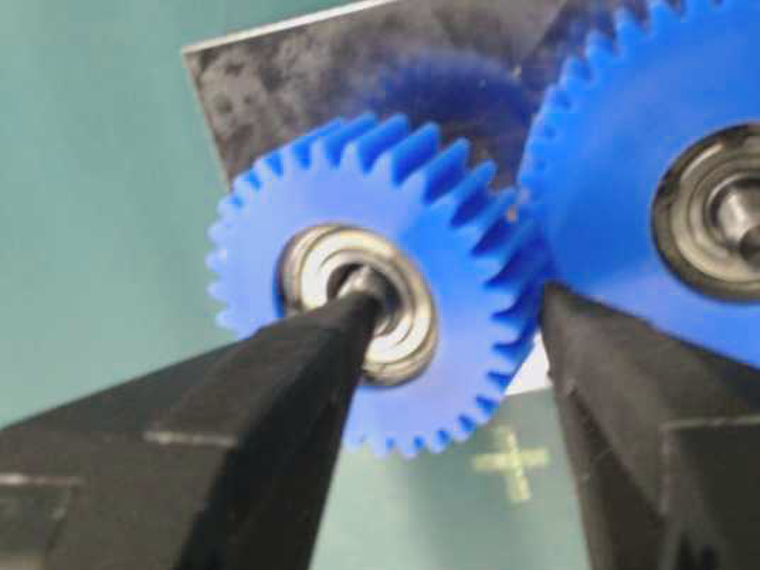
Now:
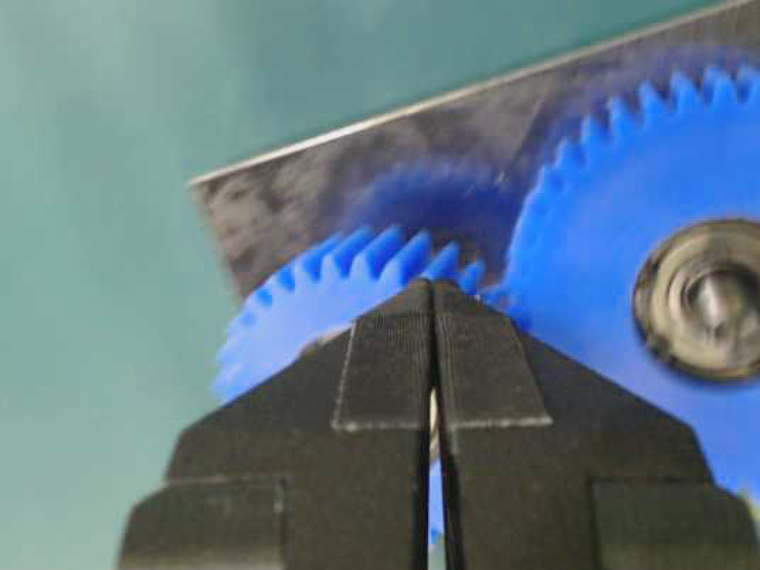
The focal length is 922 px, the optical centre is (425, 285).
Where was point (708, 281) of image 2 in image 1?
[732, 191]
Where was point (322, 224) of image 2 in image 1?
[322, 107]
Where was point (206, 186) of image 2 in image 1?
[199, 56]
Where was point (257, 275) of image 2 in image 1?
[248, 156]
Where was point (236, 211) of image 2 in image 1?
[229, 87]
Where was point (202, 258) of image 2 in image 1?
[190, 138]
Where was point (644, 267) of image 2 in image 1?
[665, 176]
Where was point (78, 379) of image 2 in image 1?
[52, 257]
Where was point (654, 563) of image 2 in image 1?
on the gripper
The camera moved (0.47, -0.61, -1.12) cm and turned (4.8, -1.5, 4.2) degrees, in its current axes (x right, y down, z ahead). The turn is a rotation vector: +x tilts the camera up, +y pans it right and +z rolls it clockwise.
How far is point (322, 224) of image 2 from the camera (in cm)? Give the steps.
Same point in image 1: (322, 107)
Lens distortion: small
With the camera's turn undone = (322, 107) rotated by (-4.8, 1.5, -4.2) degrees = (338, 193)
Shift in y = 193 − 224 = -31 px
Pixels from centre = 193 − 285 = -92 px
Depth = (focal length × move down − pixels from centre × move ahead) ÷ shift = (922 × (-0.61) − (-92) × (-1.12)) ÷ (-31) = (-562.42 − 103.04) ÷ (-31) = -665.46 ÷ (-31) = 21.5 cm
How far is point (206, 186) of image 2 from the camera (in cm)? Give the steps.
Same point in image 1: (199, 56)
Lens distortion: small
With the camera's turn undone = (199, 56) rotated by (-4.8, 1.5, -4.2) degrees = (215, 153)
Shift in y = 153 − 186 = -33 px
Pixels from centre = 153 − 285 = -132 px
Depth = (focal length × move down − pixels from centre × move ahead) ÷ shift = (922 × (-0.61) − (-132) × (-1.12)) ÷ (-33) = (-562.42 − 147.84) ÷ (-33) = -710.26 ÷ (-33) = 21.5 cm
